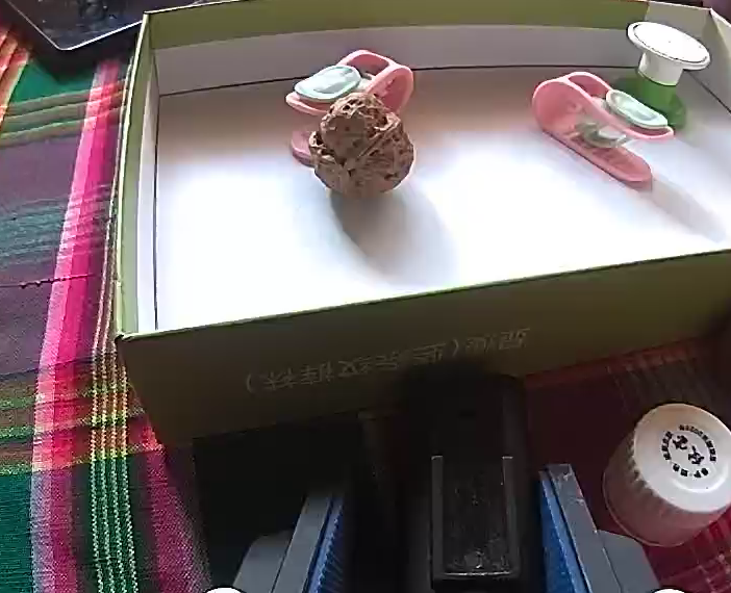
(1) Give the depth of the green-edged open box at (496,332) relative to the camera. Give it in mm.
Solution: Approx. 131 millimeters.
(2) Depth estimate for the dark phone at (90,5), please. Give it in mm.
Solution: Approx. 271 millimeters.
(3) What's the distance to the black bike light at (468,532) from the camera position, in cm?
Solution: Approx. 10.6 centimeters.
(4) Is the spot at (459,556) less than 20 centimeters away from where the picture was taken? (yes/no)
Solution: Yes.
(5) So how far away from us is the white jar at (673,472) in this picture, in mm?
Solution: Approx. 113 millimeters.
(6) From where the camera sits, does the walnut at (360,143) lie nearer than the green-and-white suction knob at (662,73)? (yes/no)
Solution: Yes.
